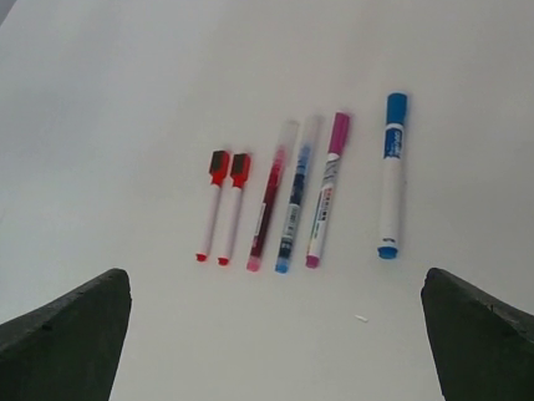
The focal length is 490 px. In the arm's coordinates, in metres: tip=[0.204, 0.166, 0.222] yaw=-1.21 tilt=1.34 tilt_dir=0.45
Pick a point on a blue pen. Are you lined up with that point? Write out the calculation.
Blue pen: at (311, 126)
Spot straight below the gripper: (389, 365)
Error right in the image ≈ -0.051 m
Error up in the image ≈ 0.211 m
Image right, in the arm's axes = (cos(yaw), sin(yaw)) = (cos(-1.21), sin(-1.21)) = (0.353, -0.936)
Image up, in the arm's axes = (-sin(yaw), cos(yaw)) = (0.936, 0.353)
Move = error right × image right + error up × image up = -0.051 × (0.353, -0.936) + 0.211 × (0.936, 0.353) = (0.179, 0.122) m
Target = tip + move = (0.204, 0.166) + (0.179, 0.122) = (0.383, 0.288) m
Distance to move = √(0.179² + 0.122²) = 0.217 m
Lined up (within 0.02 m)? 0.217 ≥ 0.02, so no
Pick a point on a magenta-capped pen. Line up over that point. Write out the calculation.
Magenta-capped pen: at (340, 132)
Spot straight below the gripper: (389, 365)
Error right in the image ≈ -0.022 m
Error up in the image ≈ 0.193 m
Image right, in the arm's axes = (cos(yaw), sin(yaw)) = (cos(-1.21), sin(-1.21)) = (0.353, -0.936)
Image up, in the arm's axes = (-sin(yaw), cos(yaw)) = (0.936, 0.353)
Move = error right × image right + error up × image up = -0.022 × (0.353, -0.936) + 0.193 × (0.936, 0.353) = (0.173, 0.089) m
Target = tip + move = (0.204, 0.166) + (0.173, 0.089) = (0.377, 0.255) m
Distance to move = √(0.173² + 0.089²) = 0.195 m
Lined up already (within 0.02 m)? 0.195 ≥ 0.02, so no
